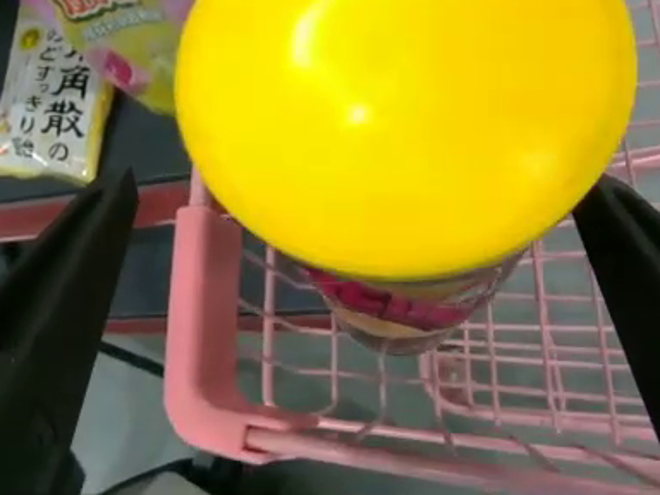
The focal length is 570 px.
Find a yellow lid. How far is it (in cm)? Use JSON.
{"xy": [406, 69], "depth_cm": 7.7}
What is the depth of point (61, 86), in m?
0.513
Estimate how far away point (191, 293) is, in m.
0.184
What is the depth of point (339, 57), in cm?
7.9
